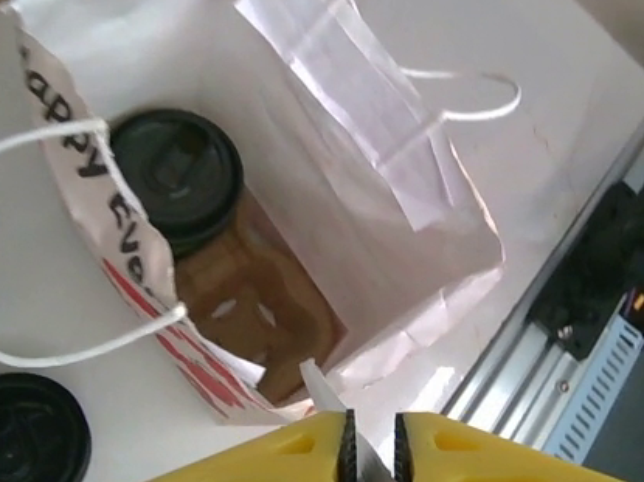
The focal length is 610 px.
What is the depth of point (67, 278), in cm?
44.4
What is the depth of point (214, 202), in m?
0.38
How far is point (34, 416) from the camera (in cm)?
37.9
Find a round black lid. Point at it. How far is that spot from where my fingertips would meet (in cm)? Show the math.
Where the fingertips would meet: at (375, 441), depth ≈ 9.4 cm
Round black lid: at (176, 161), depth ≈ 37.2 cm
Ahead = object depth − fingertip depth = 37.2 − 9.4 = 27.8 cm
Right of the fingertips ≈ -11.7 cm
Down from the fingertips ≈ -6.7 cm
Total distance = √(ahead² + right² + down²) = √(27.8² + (-11.7)² + (-6.7)²) = 30.9 cm
